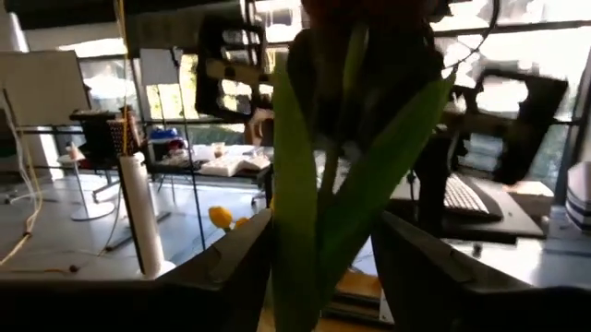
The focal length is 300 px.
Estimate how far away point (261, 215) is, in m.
0.095
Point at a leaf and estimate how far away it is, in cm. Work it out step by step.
Position in the image: (294, 213)
Endpoints: (275, 196), (316, 194)
Size in the image = √((316 − 275)² + (196 − 194)²) = 41 px
True size ≈ 1.4 cm
Depth = focal length × true size ÷ size in the image = 300 × 1.4 ÷ 41 = 10.2 cm
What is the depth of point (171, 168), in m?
2.092
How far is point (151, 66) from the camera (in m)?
3.091
